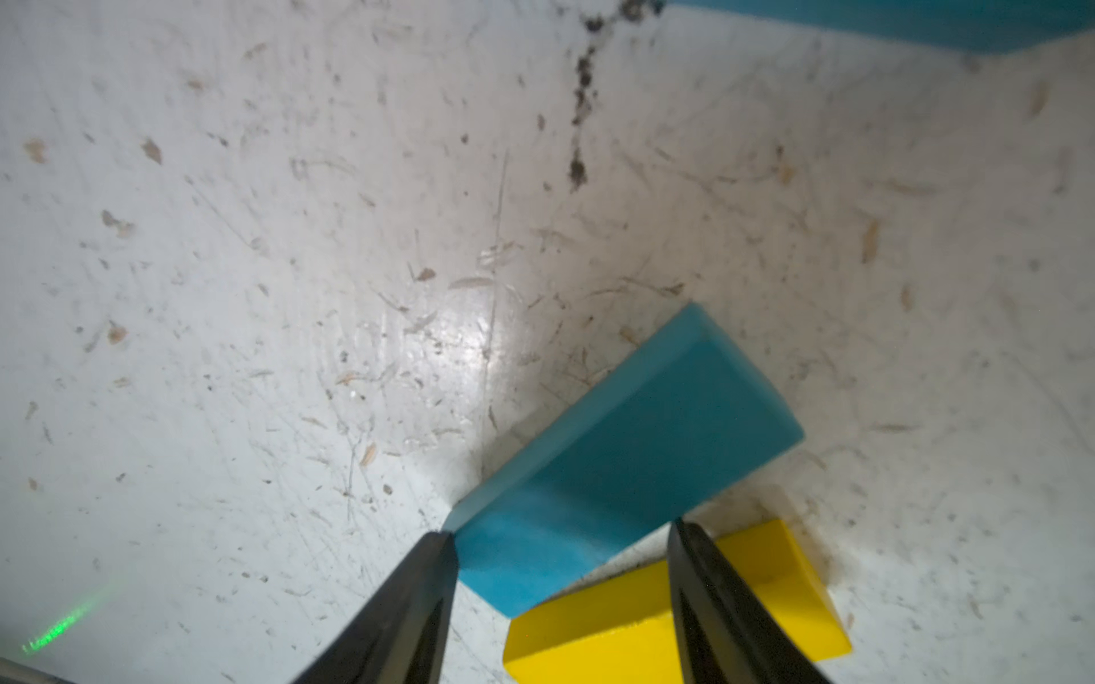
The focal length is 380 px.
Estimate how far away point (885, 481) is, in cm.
8.8
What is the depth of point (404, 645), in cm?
7.3
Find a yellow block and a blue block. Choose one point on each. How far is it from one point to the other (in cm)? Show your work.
Yellow block: pixel (599, 635), depth ~ 10.7 cm
Blue block: pixel (583, 495), depth ~ 9.0 cm
Gap across the image ~ 4.4 cm
Depth gap = 10.7 - 9.0 = 1.7 cm
Total distance = sqrt(gap across the image**2 + depth gap**2) = sqrt(4.4**2 + 1.7**2) = 4.7 cm
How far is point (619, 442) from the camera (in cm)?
8.2
